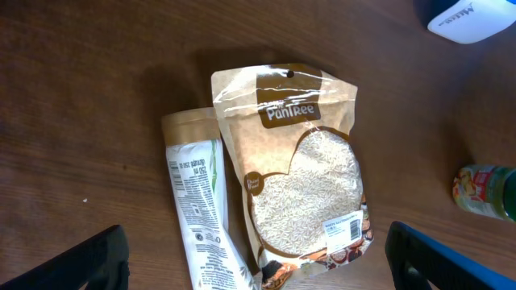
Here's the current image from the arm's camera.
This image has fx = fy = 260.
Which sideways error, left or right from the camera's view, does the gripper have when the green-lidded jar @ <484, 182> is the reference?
left
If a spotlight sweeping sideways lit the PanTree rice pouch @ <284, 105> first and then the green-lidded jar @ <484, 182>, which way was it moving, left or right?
right
